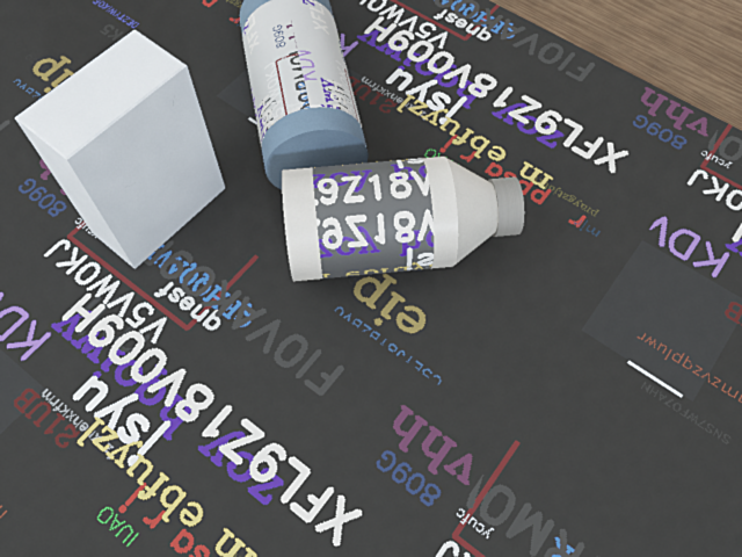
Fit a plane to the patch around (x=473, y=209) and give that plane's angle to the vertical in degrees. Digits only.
45

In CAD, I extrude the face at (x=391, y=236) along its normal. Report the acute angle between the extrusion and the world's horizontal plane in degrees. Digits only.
39

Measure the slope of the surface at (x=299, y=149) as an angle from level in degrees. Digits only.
90

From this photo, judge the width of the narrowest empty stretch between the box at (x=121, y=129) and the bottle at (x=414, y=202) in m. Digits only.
0.04

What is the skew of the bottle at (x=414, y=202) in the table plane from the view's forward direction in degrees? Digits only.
83

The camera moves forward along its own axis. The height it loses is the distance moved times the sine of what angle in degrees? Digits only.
63

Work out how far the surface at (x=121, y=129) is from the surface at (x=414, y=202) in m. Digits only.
0.14

